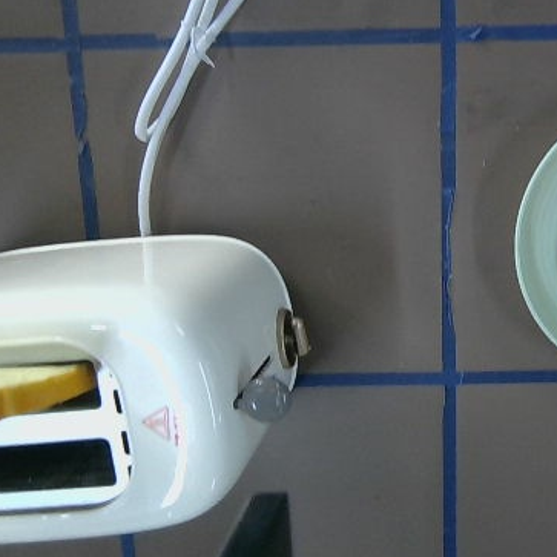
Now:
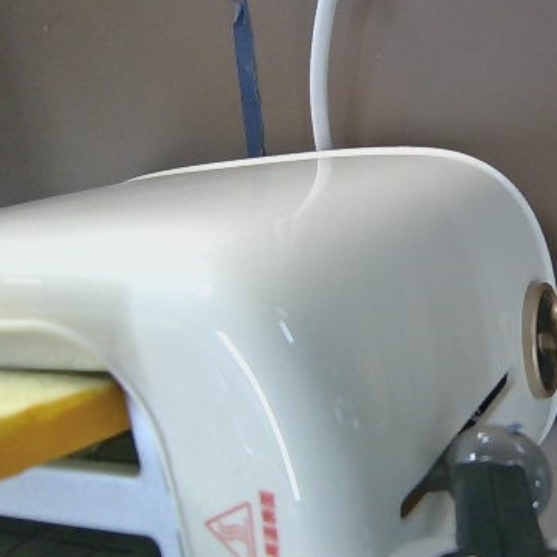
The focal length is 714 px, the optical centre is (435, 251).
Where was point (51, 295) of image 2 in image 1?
[59, 325]
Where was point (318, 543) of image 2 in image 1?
[199, 420]
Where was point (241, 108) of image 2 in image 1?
[82, 206]
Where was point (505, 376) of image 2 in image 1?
[269, 356]
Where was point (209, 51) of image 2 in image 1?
[59, 170]
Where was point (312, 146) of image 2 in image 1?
[138, 233]
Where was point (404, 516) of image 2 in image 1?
[233, 409]
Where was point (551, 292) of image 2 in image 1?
[290, 313]
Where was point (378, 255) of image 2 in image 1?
[210, 299]
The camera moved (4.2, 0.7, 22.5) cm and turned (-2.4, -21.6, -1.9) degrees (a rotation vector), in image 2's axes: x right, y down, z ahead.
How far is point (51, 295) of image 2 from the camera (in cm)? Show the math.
Same point in image 1: (59, 325)
Lens distortion: small
With the camera's turn undone = (59, 325) rotated by (2.4, 21.6, 1.9) degrees = (357, 281)
Shift in x = 357 - 51 = 306 px
Pixels from centre = 357 - 435 = -78 px
Depth = (focal length * move right - pixels from centre * move ahead) / shift = (714 * 4.2 - (-78) * 22.5) / 306 = (2998.8 - (-1755)) / 306 = 4753.8 / 306 = 15.5 cm
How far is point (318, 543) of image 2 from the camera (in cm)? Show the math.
Same point in image 1: (199, 420)
Lens distortion: small
With the camera's turn undone = (199, 420) rotated by (2.4, 21.6, 1.9) degrees = (472, 378)
Shift in y = 378 - 543 = -165 px
Pixels from centre = 378 - 251 = 127 px
Depth = (focal length * move down - pixels from centre * move ahead) / shift = (714 * 0.7 - 127 * 22.5) / (-165) = (499.8 - 2857.5) / (-165) = -2357.7 / (-165) = 14.3 cm
